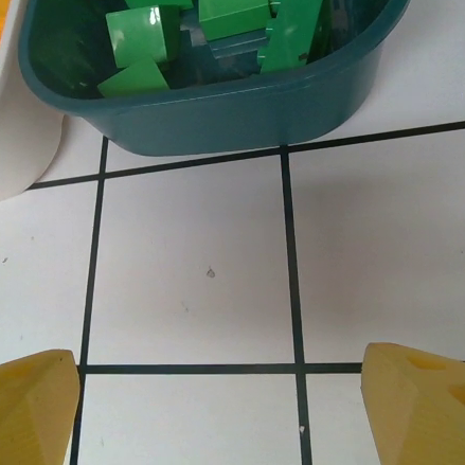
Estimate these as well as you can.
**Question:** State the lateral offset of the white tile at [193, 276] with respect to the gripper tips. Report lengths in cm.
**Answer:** left by 0.9 centimetres

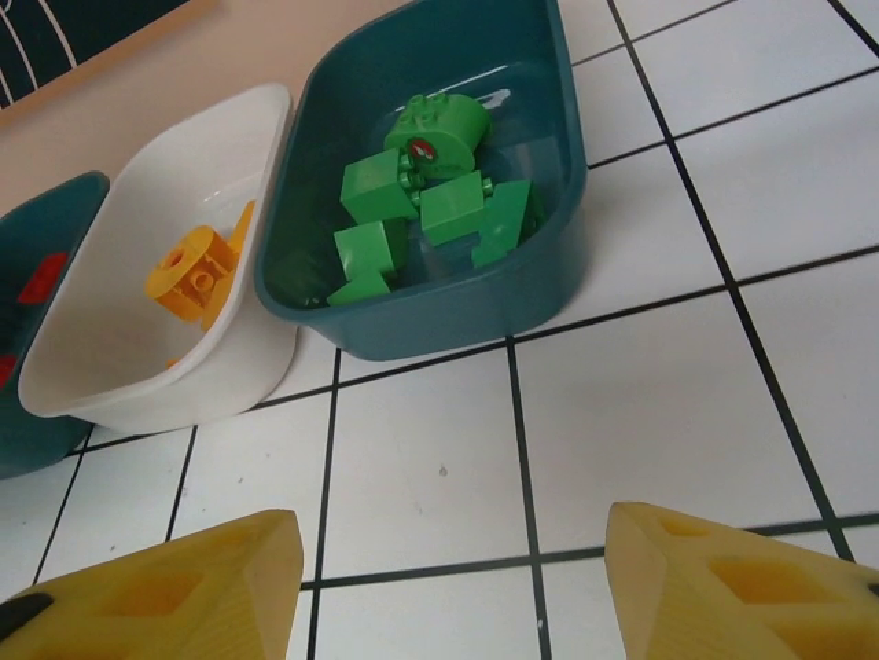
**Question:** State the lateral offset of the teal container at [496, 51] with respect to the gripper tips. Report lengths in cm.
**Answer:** right by 3.5 centimetres

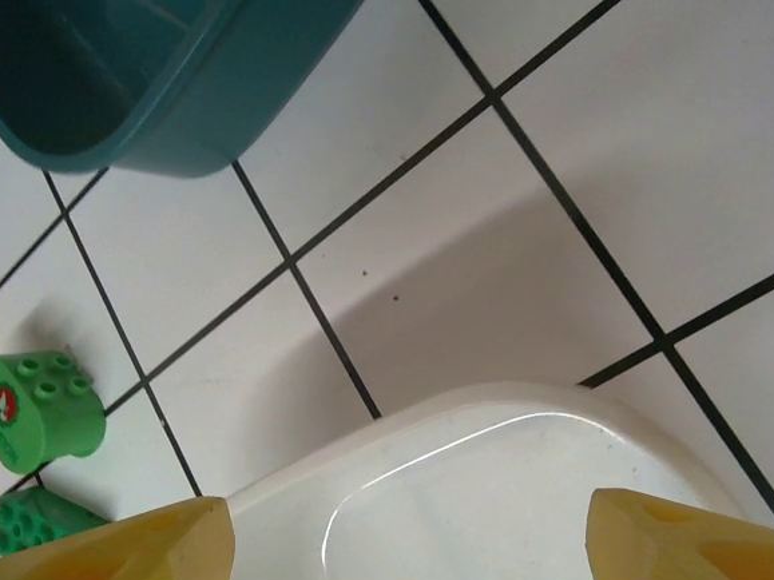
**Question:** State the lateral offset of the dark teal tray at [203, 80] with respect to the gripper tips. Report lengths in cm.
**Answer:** left by 6.4 centimetres

